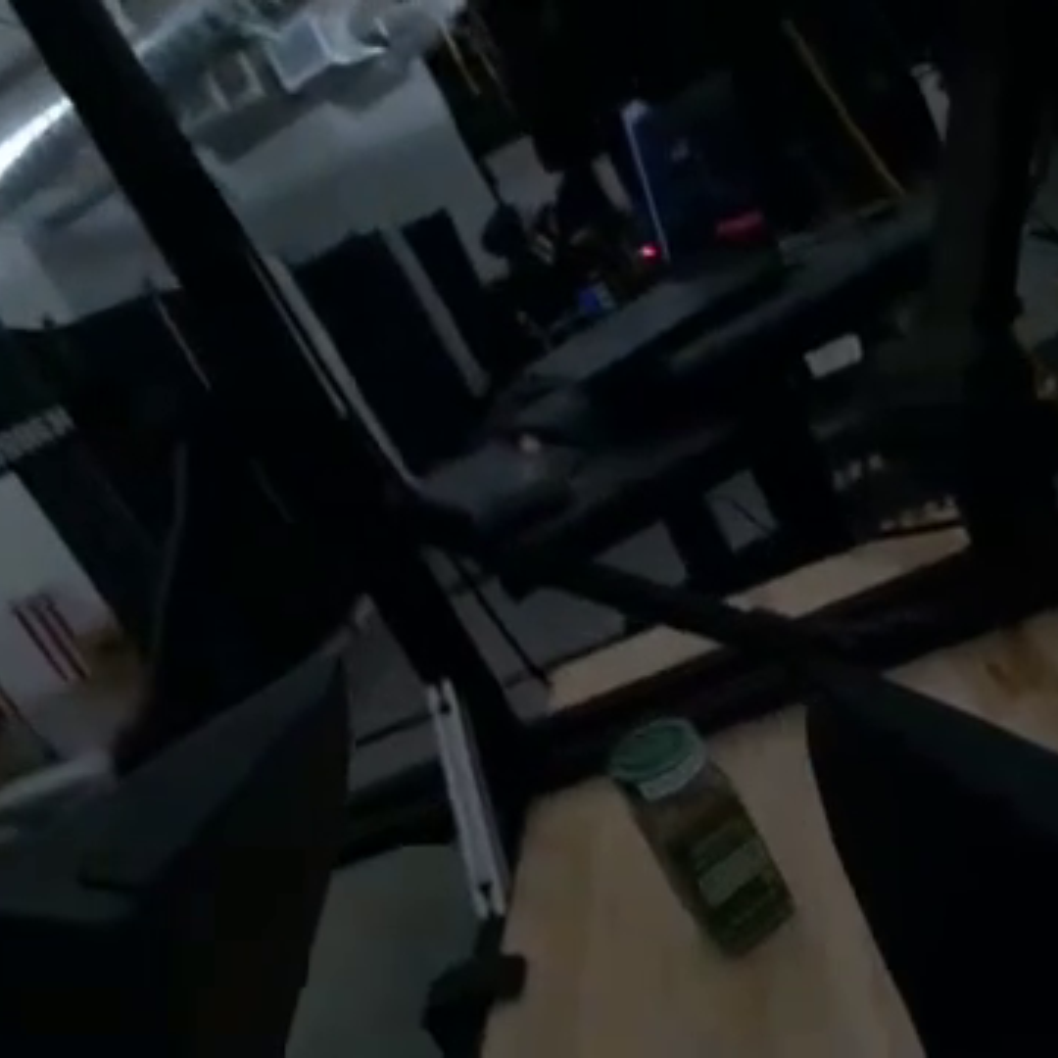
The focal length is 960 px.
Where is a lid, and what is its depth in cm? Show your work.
Location: (656, 759)
Opposite edges: (629, 785), (689, 725)
Apparent size = sqrt((689 - 629)**2 + (785 - 725)**2) = 85 px
Actual size ~ 4.0 cm
Depth = focal length * actual size / apparent size = 960 * 4.0 / 85 = 45.2 cm
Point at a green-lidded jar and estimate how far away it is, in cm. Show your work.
Location: (689, 809)
Opposite edges: (641, 726), (760, 940)
Apparent size = sqrt((760 - 641)**2 + (940 - 726)**2) = 245 px
Actual size ~ 11.4 cm
Depth = focal length * actual size / apparent size = 960 * 11.4 / 245 = 44.7 cm
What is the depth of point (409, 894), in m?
0.644
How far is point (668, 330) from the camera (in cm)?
106.0
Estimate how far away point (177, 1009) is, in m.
0.063
